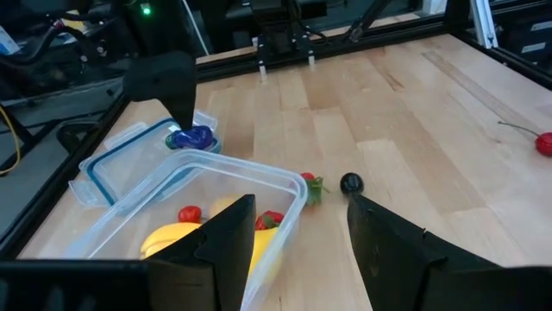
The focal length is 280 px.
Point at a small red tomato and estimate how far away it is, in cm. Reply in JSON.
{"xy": [191, 212], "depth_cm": 30.6}
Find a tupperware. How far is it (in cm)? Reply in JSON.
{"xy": [198, 177], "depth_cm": 36.6}
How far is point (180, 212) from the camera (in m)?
0.308
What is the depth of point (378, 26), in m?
0.634
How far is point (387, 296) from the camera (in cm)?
7.6
